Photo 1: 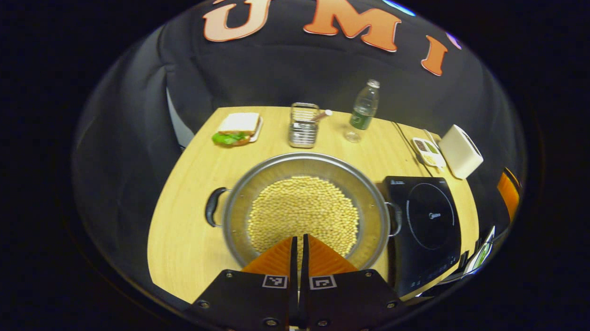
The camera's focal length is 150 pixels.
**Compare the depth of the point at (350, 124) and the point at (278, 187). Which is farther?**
point at (350, 124)

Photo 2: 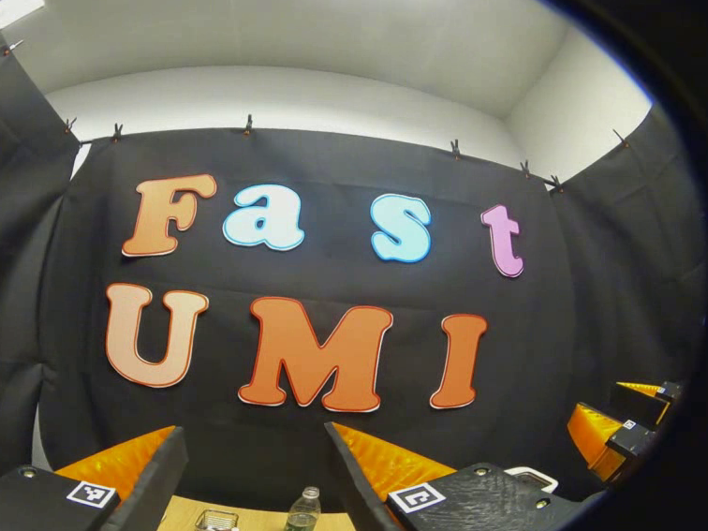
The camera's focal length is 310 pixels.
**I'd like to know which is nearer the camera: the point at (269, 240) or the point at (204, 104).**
point at (269, 240)

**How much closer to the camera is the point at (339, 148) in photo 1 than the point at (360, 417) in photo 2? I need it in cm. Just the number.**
17.9

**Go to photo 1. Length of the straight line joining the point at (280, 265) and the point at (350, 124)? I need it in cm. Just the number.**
44.0

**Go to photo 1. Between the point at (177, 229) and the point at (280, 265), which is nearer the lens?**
point at (280, 265)

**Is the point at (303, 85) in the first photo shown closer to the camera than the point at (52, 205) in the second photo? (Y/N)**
Y.

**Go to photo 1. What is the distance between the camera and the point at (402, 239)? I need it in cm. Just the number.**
20.3

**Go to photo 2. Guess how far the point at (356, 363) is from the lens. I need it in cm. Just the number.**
64.8

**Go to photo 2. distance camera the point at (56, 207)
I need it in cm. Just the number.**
61.1

